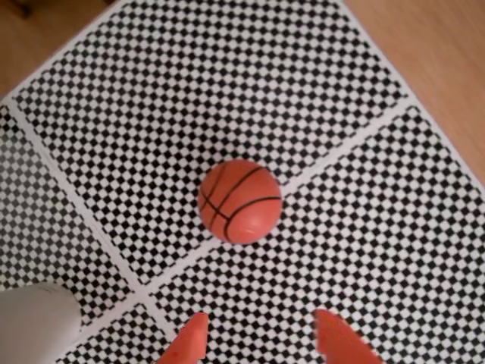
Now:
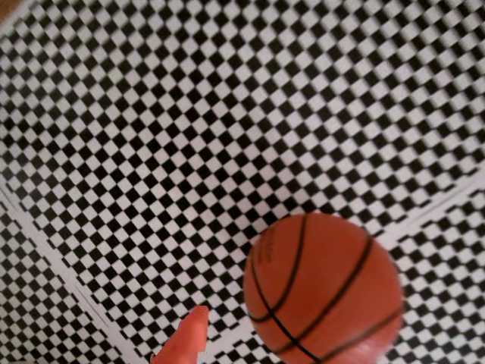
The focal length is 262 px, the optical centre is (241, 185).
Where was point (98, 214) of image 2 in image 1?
[110, 174]
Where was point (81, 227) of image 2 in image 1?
[98, 182]
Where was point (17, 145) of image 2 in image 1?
[60, 128]
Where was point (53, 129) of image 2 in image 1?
[85, 118]
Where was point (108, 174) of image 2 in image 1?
[119, 146]
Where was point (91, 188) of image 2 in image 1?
[107, 156]
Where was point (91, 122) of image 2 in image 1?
[110, 114]
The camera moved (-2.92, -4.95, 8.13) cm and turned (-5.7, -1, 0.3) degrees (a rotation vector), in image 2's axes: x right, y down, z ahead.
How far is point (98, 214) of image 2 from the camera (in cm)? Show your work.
Match in image 1: (110, 174)
Lens distortion: small
Corrected for the turn = (110, 174) rotated by (5.7, 1, -0.3) degrees = (114, 149)
Shift in y = 149 - 214 = -65 px
Pixels from centre = 149 - 185 = -36 px
Depth = (focal length × move down - pixels from centre × move ahead) / shift = (262 × (-4.95) - (-36) × 8.13) / (-65) = (-1296.9 - (-292.68)) / (-65) = -1004.22 / (-65) = 15.4 cm
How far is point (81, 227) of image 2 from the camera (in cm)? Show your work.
Match in image 1: (98, 182)
Lens distortion: small
Corrected for the turn = (98, 182) rotated by (5.7, 1, -0.3) degrees = (103, 157)
Shift in y = 157 - 227 = -70 px
Pixels from centre = 157 - 185 = -28 px
Depth = (focal length × move down - pixels from centre × move ahead) / shift = (262 × (-4.95) - (-28) × 8.13) / (-70) = (-1296.9 - (-227.64)) / (-70) = -1069.26 / (-70) = 15.3 cm
